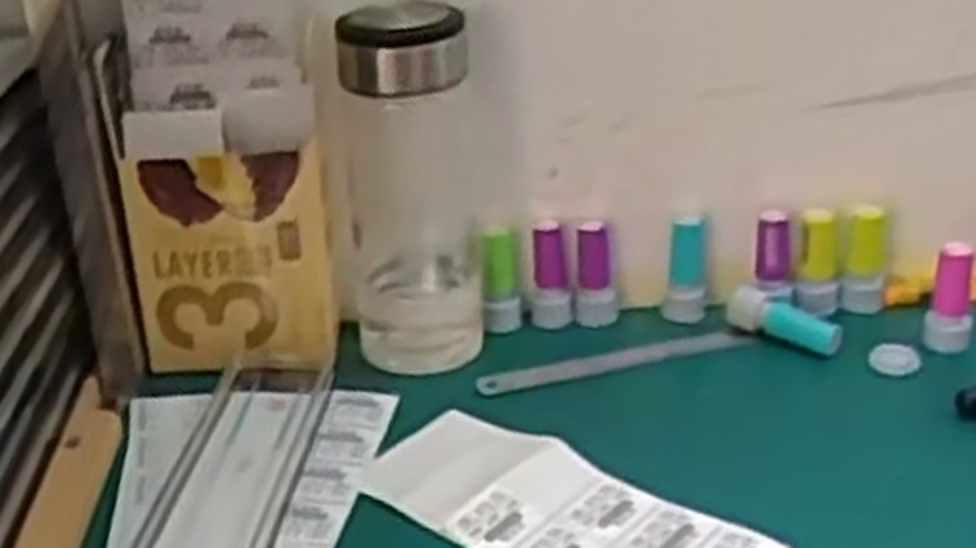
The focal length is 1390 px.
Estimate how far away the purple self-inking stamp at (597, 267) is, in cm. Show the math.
Opposite edges: (597, 220), (596, 328)
True span ≈ 6.2 cm
Span in pixels = √((597 - 596)² + (328 - 220)²) = 108 px
Depth = focal length · true span / span in pixels = 1390 · 6.2 / 108 = 79.8 cm
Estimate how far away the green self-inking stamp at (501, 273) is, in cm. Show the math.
Opposite edges: (499, 225), (503, 334)
True span ≈ 6.3 cm
Span in pixels = √((503 - 499)² + (334 - 225)²) = 109 px
Depth = focal length · true span / span in pixels = 1390 · 6.3 / 109 = 80.3 cm
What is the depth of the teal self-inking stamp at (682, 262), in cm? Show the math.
Opposite edges: (696, 213), (683, 324)
True span ≈ 6.4 cm
Span in pixels = √((696 - 683)² + (324 - 213)²) = 112 px
Depth = focal length · true span / span in pixels = 1390 · 6.4 / 112 = 79.4 cm
